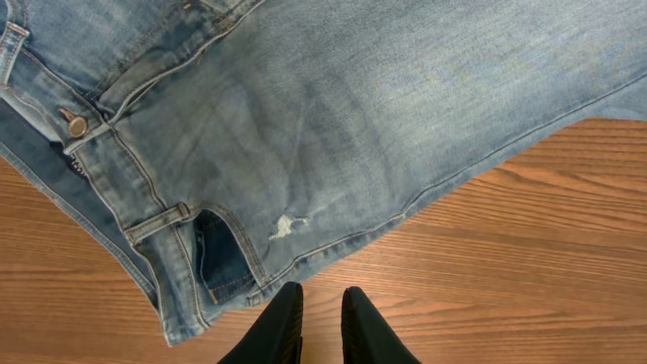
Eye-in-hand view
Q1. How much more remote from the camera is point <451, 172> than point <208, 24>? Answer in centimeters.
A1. 5.6cm

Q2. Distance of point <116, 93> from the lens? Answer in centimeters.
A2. 25.9cm

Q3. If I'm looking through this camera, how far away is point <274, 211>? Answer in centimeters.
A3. 30.0cm

